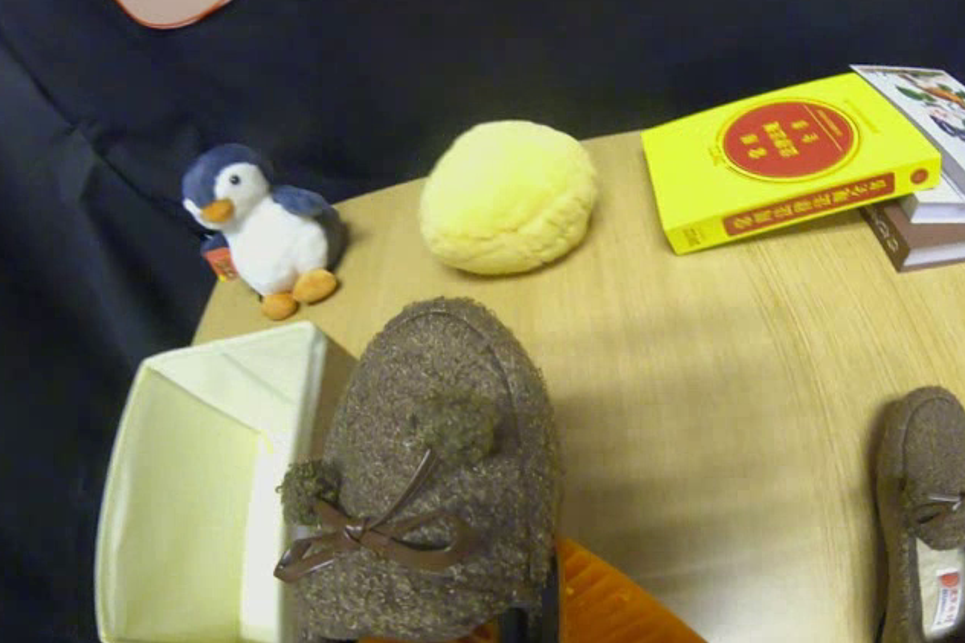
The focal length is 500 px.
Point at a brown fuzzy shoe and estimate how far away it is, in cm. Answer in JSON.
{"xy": [941, 481], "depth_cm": 21.4}
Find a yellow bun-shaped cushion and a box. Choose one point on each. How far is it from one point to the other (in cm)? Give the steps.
Yellow bun-shaped cushion: pixel (513, 179), depth ≈ 39.6 cm
Box: pixel (799, 153), depth ≈ 38.2 cm
Difference across the image ≈ 26.2 cm
Depth difference = 39.6 - 38.2 = 1.4 cm
Distance = sqrt(difference across the image^2 + depth difference^2) = sqrt(26.2^2 + 1.4^2) = 26.2 cm
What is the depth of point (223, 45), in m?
0.50
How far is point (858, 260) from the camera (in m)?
0.38
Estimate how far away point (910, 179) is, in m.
0.32
